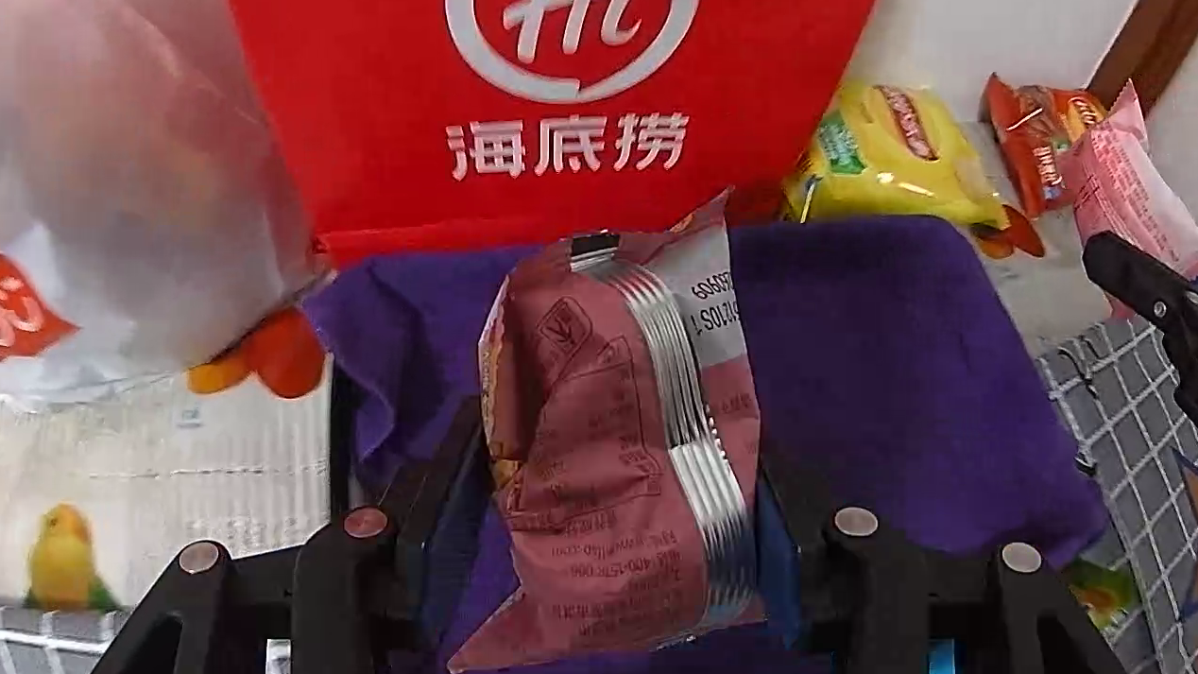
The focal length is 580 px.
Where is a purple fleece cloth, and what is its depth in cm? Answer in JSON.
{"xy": [883, 382], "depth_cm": 26.4}
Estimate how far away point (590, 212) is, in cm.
25.8
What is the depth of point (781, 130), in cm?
23.8
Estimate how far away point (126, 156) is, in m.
0.16
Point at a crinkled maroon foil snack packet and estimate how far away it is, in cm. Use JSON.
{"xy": [619, 457], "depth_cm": 8.7}
